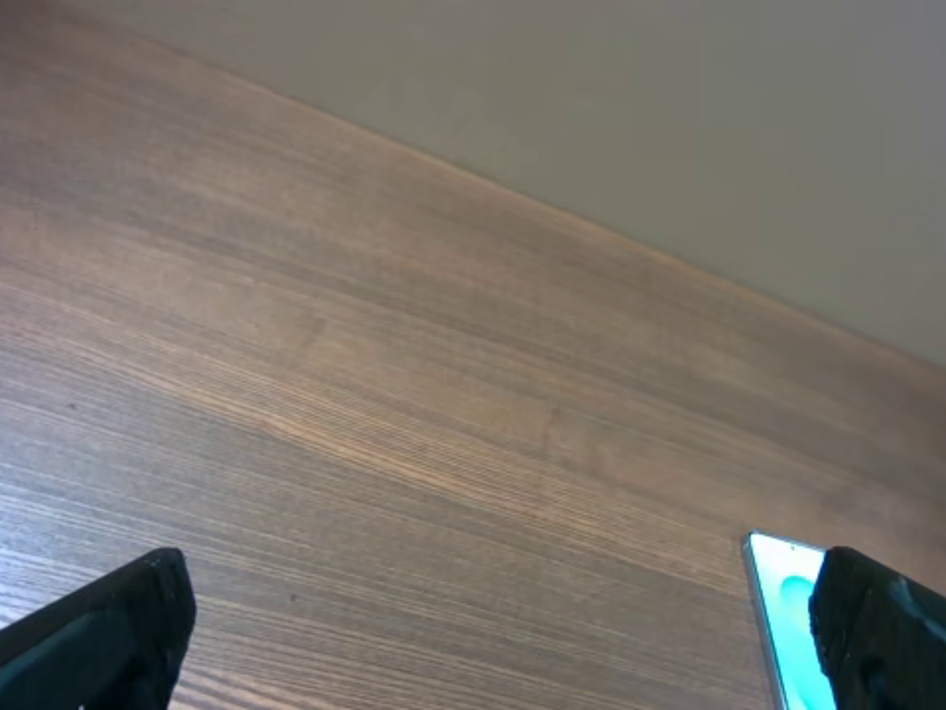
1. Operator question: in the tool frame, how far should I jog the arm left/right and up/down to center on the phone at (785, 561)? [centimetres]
The in-plane displacement from the gripper axis to the phone at (785, 561) amounts to 17.8 cm to the right and 22.5 cm down.
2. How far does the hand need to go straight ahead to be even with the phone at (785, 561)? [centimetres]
The forward offset of the phone at (785, 561) from the gripper's fingertips along the gripper's axis is 23.9 cm.
